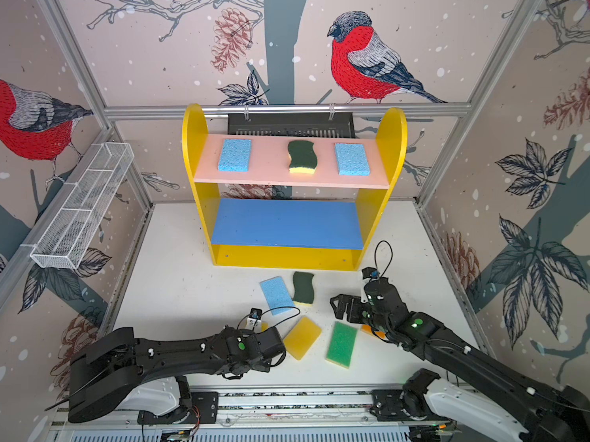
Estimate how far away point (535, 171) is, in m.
0.713
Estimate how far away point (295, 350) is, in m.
0.846
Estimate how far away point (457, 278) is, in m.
1.045
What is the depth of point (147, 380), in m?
0.442
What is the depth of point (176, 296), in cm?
96.4
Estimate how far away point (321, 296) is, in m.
0.953
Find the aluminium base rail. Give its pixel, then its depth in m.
(226, 405), 0.762 m
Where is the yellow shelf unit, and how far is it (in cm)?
(302, 232), 95.0 cm
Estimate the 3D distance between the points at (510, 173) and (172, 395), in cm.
102.0
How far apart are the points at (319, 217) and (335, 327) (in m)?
0.354
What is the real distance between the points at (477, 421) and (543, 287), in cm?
39.2
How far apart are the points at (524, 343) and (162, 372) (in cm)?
90.7
